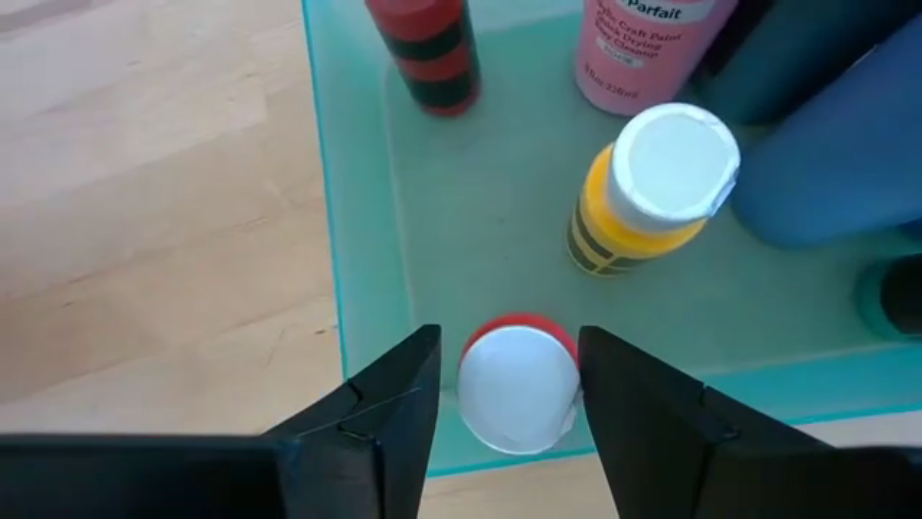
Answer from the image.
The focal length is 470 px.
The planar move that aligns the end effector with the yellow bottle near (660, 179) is 3 cm right and 4 cm up.
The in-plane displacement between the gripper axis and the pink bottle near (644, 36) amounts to 5 cm right and 7 cm up.
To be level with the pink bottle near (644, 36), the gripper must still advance 7 cm.
